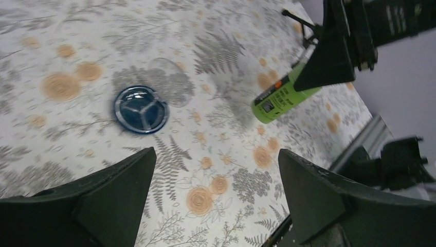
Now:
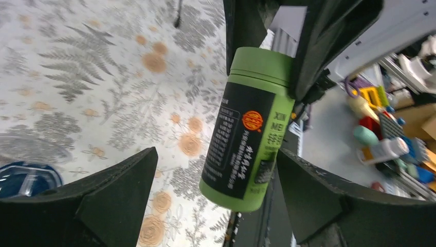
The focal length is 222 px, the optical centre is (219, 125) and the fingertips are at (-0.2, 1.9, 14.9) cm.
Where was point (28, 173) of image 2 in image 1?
[152, 100]
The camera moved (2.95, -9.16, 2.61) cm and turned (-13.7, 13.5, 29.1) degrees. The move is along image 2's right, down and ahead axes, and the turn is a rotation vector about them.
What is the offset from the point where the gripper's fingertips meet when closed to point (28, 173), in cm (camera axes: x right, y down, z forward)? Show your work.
Match in image 1: (152, 100)
Lens distortion: small
Corrected for the turn = (152, 100) rotated by (13.7, -13.5, -29.1) degrees = (68, 97)
Parallax in y = 97 - 173 = -76 px
Pixels from centre = 97 - 125 = -28 px
Depth = (focal length * move down - pixels from centre * move ahead) / parallax = (222 * (-9.16) - (-28) * 2.61) / (-76) = (-2033.52 - (-73.08)) / (-76) = -1960.44 / (-76) = 25.8 cm
Right of the camera ~ -22.5 cm
Down from the camera ~ 5.6 cm
Offset = (right, down, depth) - fingertips = (-22.5, 5.6, 25.8) - (-0.2, 1.9, 14.9) = (-22.3, 3.7, 10.9) cm
Would closing now pinch that exact spot? no
